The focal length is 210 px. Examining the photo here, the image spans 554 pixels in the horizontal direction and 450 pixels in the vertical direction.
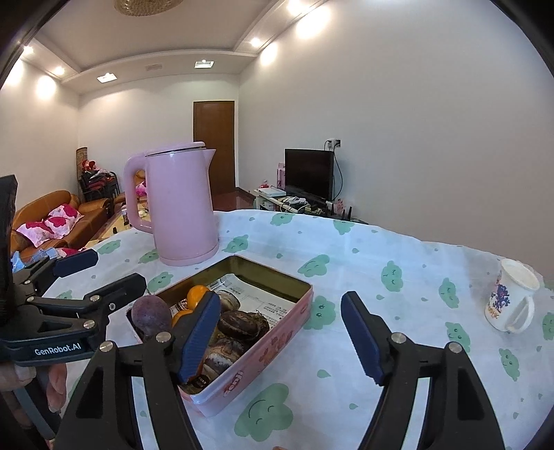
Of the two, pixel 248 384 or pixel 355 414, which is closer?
pixel 355 414

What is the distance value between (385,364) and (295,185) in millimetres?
2219

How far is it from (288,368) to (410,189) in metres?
1.39

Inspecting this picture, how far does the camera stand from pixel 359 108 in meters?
1.39

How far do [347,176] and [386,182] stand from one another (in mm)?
404

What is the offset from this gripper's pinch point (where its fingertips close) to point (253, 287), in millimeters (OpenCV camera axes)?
(-42, 40, 198)

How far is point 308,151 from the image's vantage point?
1871 mm

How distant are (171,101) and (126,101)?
99.5cm

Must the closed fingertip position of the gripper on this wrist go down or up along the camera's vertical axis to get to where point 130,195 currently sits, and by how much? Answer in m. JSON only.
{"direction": "up", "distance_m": 0.125}

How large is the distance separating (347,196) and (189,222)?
1595 mm

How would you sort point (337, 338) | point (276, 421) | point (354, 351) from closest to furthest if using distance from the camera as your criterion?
point (276, 421)
point (354, 351)
point (337, 338)

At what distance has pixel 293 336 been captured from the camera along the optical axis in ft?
0.79

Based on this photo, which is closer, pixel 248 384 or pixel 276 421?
pixel 276 421

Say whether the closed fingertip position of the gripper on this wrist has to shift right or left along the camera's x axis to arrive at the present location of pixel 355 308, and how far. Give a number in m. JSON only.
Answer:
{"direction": "right", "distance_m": 0.035}

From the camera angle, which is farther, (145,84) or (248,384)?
(145,84)

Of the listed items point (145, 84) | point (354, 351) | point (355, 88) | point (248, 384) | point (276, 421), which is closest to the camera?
point (276, 421)

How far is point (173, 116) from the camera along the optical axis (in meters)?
3.31

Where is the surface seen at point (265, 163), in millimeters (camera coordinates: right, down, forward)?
(-215, -1126, 3037)

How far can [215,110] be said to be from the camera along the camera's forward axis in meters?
3.64

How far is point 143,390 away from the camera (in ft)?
0.47

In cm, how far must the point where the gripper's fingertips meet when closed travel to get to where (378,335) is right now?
6.8

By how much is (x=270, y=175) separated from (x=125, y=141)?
3.00 m

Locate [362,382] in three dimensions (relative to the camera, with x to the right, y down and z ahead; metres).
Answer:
(0.086, 0.150, 0.172)

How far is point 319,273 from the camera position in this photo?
0.36 metres

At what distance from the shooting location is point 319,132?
1878 mm

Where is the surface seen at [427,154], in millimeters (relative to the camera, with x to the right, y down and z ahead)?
(917, -524, 1009)

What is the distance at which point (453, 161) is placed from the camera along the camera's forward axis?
866mm
